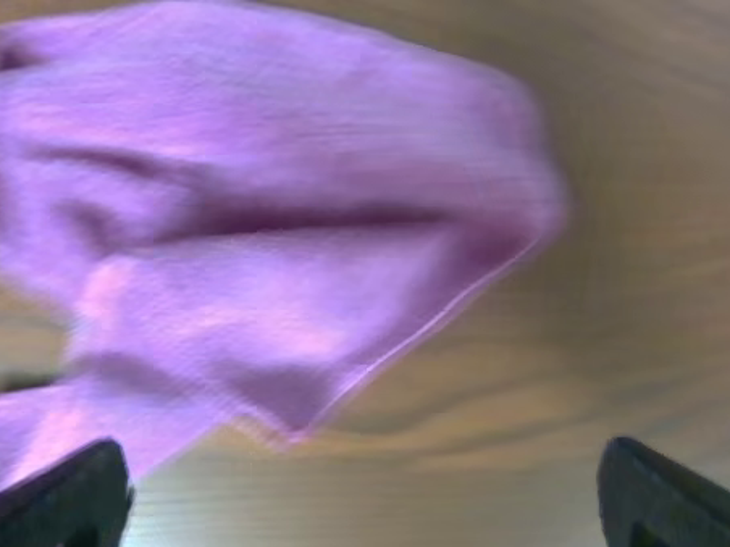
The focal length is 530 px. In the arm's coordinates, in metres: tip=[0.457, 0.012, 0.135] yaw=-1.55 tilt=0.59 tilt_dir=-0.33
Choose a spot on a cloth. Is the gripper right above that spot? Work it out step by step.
Cloth: pixel (243, 178)
Going straight down, the gripper lands at: (284, 403)
Error right in the picture: about -0.022 m
Error up in the picture: about 0.099 m
Picture right, in the arm's axes = (cos(yaw), sin(yaw)) = (cos(-1.55), sin(-1.55)) = (0.021, -1.000)
Picture up, in the arm's axes = (-sin(yaw), cos(yaw)) = (1.000, 0.021)
Move = error right * picture right + error up * picture up = -0.022 * (0.021, -1.000) + 0.099 * (1.000, 0.021) = (0.099, 0.024) m
Goal = tip + move = (0.457, 0.012) + (0.099, 0.024) = (0.556, 0.036) m
Length of the move = sqrt(0.099^2 + 0.024^2) = 0.102 m
Lined up (within 0.02 m)? 0.102 >= 0.02, so no
